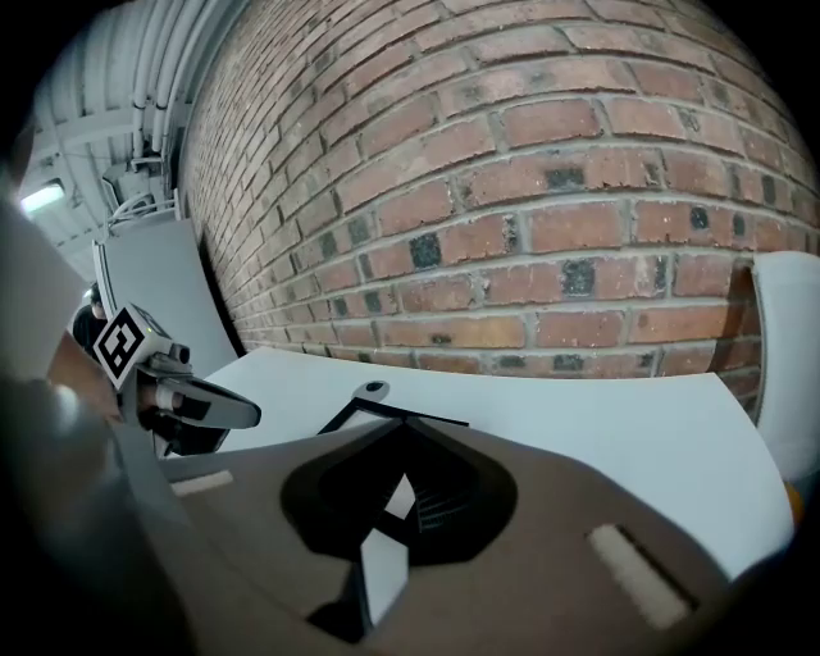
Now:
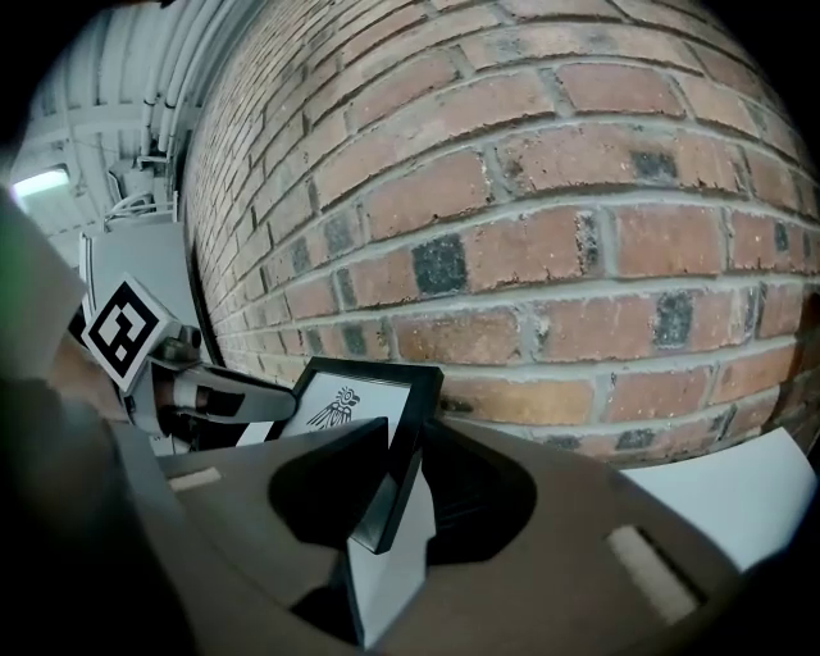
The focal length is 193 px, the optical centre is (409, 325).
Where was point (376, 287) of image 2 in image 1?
[386, 265]
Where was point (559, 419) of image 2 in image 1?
[505, 344]
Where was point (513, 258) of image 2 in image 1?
[466, 245]
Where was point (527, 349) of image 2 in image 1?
[478, 298]
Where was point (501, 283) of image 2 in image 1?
[460, 260]
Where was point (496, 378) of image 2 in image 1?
[462, 317]
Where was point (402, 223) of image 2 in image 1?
[402, 225]
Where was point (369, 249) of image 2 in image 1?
[381, 241]
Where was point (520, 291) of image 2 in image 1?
[472, 264]
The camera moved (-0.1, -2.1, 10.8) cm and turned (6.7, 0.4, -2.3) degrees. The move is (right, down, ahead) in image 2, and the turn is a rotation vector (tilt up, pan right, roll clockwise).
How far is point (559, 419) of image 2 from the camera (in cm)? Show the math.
Match in image 1: (505, 344)
Lens distortion: too large to triangulate
Estimated depth ≈ 12.9 cm
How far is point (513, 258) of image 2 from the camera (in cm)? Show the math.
Match in image 1: (466, 245)
Lens distortion: too large to triangulate
Estimated depth ≈ 11.8 cm
